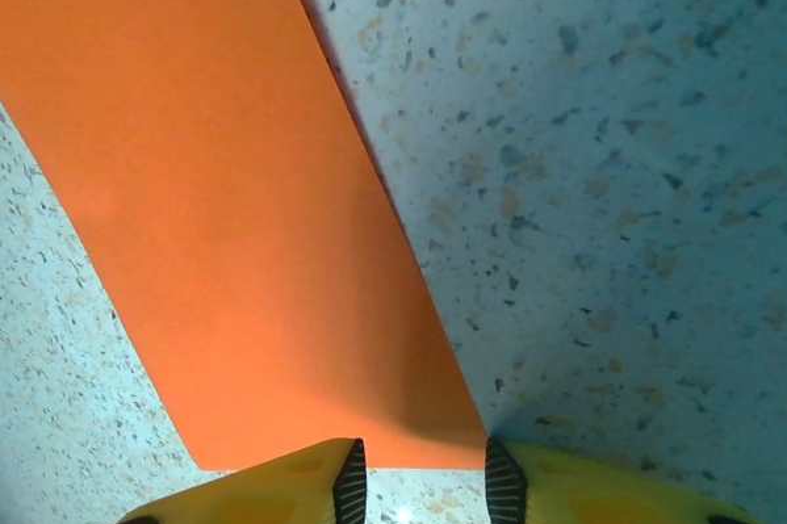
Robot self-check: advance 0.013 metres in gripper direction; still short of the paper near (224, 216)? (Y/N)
Y.
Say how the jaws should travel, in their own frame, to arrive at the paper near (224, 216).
Left: 0.042 metres, up: 0.036 metres, forward: 0.030 metres.
